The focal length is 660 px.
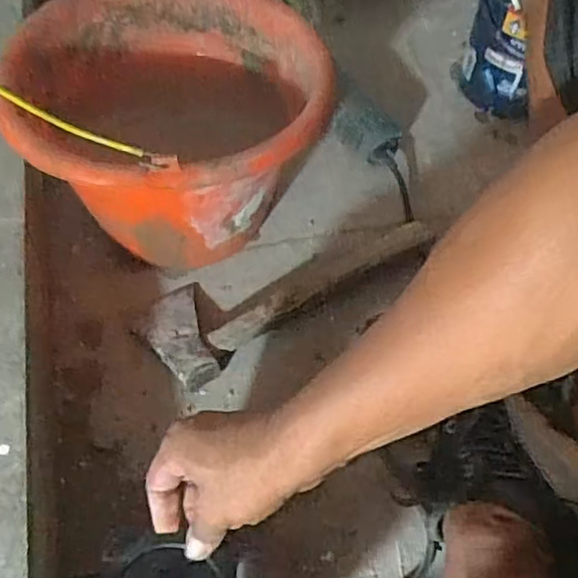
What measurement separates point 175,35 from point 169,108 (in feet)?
0.254

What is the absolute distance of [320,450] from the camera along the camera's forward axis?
39.0 cm

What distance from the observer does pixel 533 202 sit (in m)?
0.314

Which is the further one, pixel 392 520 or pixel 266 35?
pixel 266 35

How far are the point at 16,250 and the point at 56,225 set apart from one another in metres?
0.113

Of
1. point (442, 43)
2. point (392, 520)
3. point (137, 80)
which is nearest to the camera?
point (392, 520)

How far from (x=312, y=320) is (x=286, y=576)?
0.231m

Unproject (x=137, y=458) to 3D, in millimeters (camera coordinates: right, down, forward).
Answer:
(-133, 149, 582)

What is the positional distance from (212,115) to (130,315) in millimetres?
241

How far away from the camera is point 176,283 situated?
682 millimetres

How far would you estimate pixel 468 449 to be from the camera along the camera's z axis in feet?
1.638

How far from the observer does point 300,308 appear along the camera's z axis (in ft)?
2.119

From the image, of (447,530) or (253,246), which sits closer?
(447,530)

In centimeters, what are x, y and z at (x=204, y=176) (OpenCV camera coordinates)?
(-6.5, -8.7, 50.9)

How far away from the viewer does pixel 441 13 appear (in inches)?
38.57

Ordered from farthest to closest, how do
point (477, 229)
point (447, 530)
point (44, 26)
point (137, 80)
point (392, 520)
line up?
point (137, 80) → point (44, 26) → point (392, 520) → point (447, 530) → point (477, 229)

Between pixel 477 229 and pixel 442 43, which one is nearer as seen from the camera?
pixel 477 229

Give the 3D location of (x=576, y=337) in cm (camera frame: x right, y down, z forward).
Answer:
(14.1, 2.4, 32.6)

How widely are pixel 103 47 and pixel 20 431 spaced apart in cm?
39.0

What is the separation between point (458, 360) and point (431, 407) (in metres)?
0.040

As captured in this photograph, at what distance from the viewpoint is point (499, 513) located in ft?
1.528

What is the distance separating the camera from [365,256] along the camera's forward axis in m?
0.674

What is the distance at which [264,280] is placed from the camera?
0.698 metres
